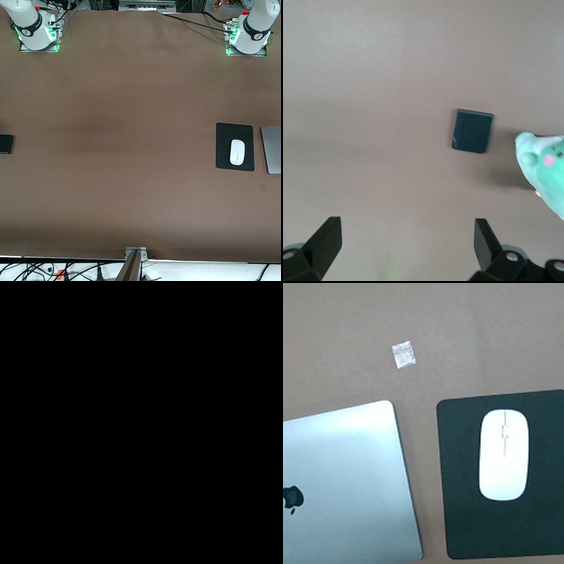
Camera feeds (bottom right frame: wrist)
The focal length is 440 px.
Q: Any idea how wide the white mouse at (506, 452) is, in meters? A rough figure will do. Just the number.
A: 0.06
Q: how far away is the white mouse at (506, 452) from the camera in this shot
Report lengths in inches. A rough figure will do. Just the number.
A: 22
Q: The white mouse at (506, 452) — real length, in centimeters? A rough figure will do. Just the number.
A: 11
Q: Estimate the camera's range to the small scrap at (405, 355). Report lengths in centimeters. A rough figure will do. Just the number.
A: 56
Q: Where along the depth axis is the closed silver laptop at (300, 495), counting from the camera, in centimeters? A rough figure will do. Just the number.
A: 58
